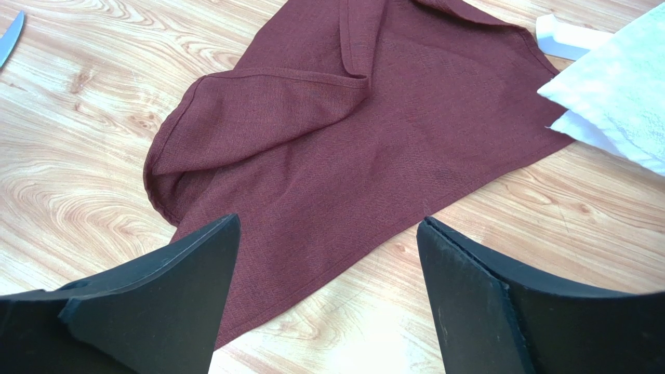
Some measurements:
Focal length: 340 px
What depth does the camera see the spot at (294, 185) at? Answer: 31.4 cm
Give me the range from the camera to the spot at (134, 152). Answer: 32.3 cm
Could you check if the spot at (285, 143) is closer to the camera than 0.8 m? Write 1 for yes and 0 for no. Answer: 1
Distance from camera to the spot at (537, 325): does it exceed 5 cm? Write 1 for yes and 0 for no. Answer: 1
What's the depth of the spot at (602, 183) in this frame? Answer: 32.4 cm
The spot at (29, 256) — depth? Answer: 28.7 cm
